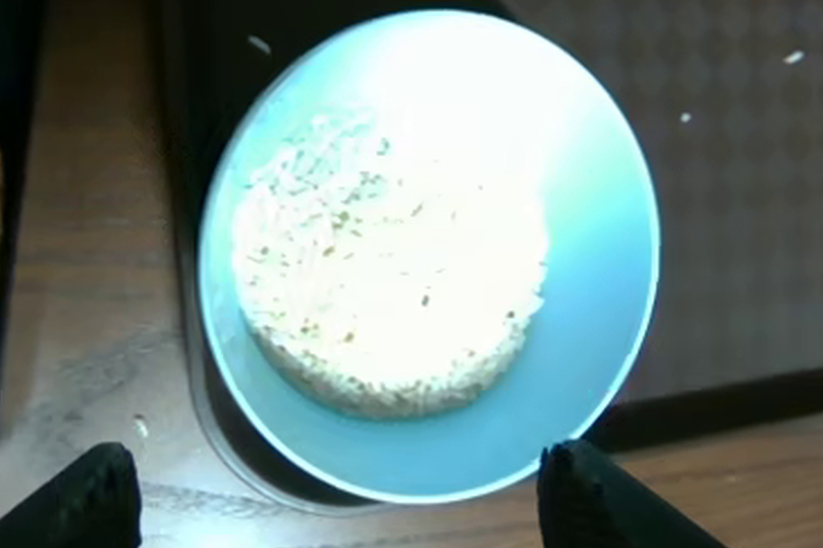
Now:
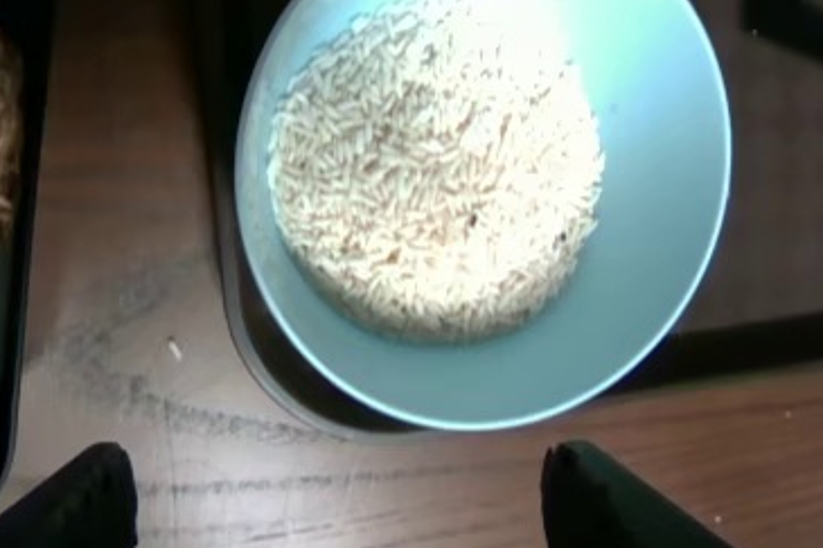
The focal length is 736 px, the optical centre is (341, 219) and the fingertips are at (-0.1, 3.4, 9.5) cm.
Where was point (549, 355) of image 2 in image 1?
[499, 427]
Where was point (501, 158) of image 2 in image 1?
[452, 242]
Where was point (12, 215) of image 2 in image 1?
out of view
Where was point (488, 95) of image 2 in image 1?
[439, 184]
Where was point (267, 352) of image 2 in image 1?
[229, 430]
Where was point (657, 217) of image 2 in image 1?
[596, 293]
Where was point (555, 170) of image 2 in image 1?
[503, 252]
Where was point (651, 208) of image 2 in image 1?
[591, 286]
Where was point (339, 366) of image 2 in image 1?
[298, 444]
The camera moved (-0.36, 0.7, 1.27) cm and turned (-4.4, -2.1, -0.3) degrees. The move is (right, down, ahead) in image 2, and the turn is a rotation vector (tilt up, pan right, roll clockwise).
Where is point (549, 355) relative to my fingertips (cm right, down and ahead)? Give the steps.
Match in image 1: (499, 427)
Lens distortion: small
Without the rotation = (499, 427) rotated by (4.4, 2.1, 0.3) degrees = (523, 370)
Shift in x = 523 - 549 = -26 px
Pixels from centre = 523 - 341 = 182 px
Depth = (focal length × move right - pixels from centre × move ahead) / shift = (736 × (-0.36) - 182 × 1.27) / (-26) = (-264.96 - 231.14) / (-26) = -496.1 / (-26) = 19.1 cm
Right of the camera = (x - centre x) × depth / focal length = (549 - 341) × 19.1 / 736 = 5.4 cm
Down from the camera = (y - centre y) × depth / focal length = (355 - 219) × 19.1 / 736 = 3.5 cm
From the fingertips = (right, down, depth) - fingertips = (5.4, 3.5, 19.1) - (-0.1, 3.4, 9.5) = (5.5, 0.1, 9.6) cm
Between the fingers? no
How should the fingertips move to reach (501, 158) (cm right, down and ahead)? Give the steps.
Match in image 1: (452, 242)
Lens distortion: small
Without the rotation = (452, 242) rotated by (4.4, 2.1, 0.3) degrees = (480, 186)
Shift in y = 186 - 158 = 28 px
Pixels from centre = 186 - 219 = -33 px
Depth = (focal length × move down - pixels from centre × move ahead) / shift = (736 × 0.7 - (-33) × 1.27) / 28 = (515.2 - (-41.91)) / 28 = 557.11 / 28 = 19.9 cm
Right of the camera = (x - centre x) × depth / focal length = (501 - 341) × 19.9 / 736 = 4.3 cm
Down from the camera = (y - centre y) × depth / focal length = (158 - 219) × 19.9 / 736 = -1.6 cm
From the fingertips = (right, down, depth) - fingertips = (4.3, -1.6, 19.9) - (-0.1, 3.4, 9.5) = (4.4, -5.0, 10.4) cm
Between the fingers? no
